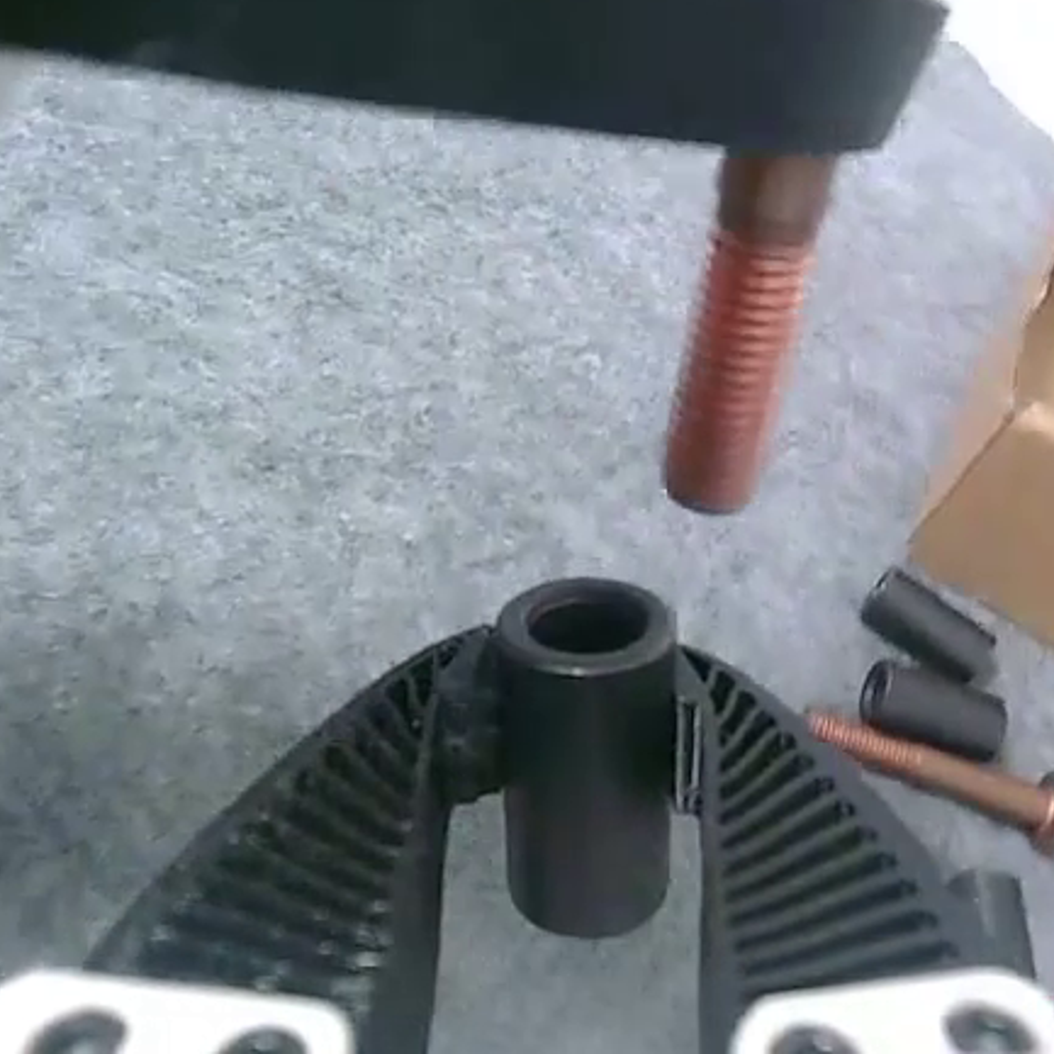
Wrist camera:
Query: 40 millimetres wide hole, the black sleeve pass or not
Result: yes
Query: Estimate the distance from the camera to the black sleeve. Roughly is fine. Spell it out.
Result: one hundred seventeen millimetres
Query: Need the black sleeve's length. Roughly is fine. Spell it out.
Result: forty-two millimetres
